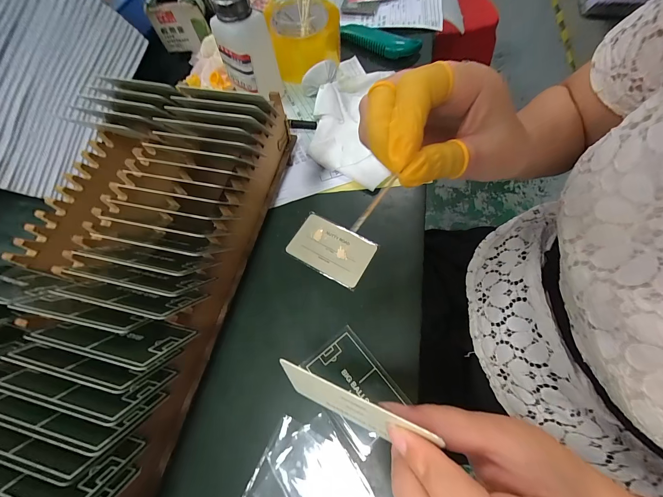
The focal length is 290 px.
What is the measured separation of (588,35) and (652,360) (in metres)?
1.99

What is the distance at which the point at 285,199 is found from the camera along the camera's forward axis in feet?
1.09

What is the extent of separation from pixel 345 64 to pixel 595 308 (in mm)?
423

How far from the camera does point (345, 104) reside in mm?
381

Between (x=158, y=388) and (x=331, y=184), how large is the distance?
0.25 metres

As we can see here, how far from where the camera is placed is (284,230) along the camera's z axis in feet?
1.05

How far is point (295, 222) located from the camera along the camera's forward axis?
32.4 centimetres

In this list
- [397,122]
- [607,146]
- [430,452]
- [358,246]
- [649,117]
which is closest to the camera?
[430,452]

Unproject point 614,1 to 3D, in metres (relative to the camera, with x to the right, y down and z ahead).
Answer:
(1.422, -1.243, 1.444)

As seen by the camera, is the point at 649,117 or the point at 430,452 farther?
the point at 649,117

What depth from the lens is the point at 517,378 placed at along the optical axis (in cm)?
31.4

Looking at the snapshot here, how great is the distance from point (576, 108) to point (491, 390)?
1.049ft

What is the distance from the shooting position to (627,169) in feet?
0.64

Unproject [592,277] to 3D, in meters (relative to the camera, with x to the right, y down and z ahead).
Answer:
(0.194, 0.021, 0.214)

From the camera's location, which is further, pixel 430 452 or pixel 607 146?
pixel 607 146

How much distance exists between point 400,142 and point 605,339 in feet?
0.66

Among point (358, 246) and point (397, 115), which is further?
point (358, 246)

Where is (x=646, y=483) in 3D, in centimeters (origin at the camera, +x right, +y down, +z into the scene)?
(29.2, 21.7, 26.5)

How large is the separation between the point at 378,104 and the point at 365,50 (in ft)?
1.15

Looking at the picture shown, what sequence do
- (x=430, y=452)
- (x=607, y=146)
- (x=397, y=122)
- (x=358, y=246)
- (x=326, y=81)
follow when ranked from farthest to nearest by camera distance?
1. (x=326, y=81)
2. (x=358, y=246)
3. (x=607, y=146)
4. (x=397, y=122)
5. (x=430, y=452)

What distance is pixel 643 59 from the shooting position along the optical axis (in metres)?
0.21

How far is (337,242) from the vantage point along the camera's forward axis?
0.31 meters

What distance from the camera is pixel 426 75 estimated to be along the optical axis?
5.88 inches
